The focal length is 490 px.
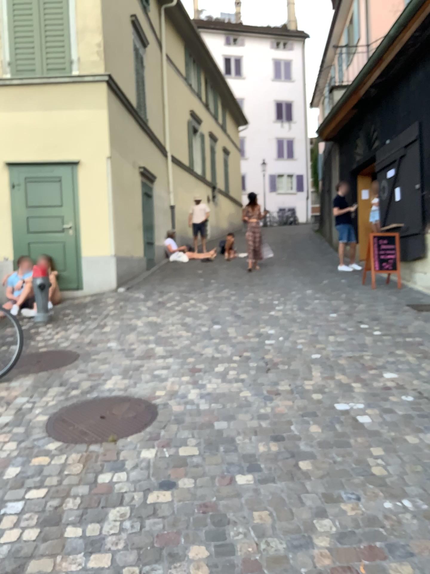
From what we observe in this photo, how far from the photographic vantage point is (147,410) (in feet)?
11.0

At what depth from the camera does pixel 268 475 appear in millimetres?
2516

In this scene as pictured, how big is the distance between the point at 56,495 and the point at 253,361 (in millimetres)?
2278

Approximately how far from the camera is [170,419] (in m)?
3.19

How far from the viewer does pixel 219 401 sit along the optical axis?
11.3 ft

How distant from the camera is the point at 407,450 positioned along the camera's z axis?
8.97 feet

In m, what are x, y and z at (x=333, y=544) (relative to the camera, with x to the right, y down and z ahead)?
(0.49, 1.08, 1.98)

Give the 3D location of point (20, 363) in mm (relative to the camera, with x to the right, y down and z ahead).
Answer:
(-1753, 745, 4383)

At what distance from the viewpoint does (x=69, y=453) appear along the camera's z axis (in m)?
2.80

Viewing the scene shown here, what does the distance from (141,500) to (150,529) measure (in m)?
0.22

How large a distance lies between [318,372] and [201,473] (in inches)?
68.5

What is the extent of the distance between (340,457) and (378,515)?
52cm

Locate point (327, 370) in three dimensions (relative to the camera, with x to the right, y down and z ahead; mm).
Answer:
(942, 744, 4047)

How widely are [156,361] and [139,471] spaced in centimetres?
187

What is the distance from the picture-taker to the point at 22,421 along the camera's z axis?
3229 mm

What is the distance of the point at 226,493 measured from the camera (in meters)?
2.37

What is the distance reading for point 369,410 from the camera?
3262mm
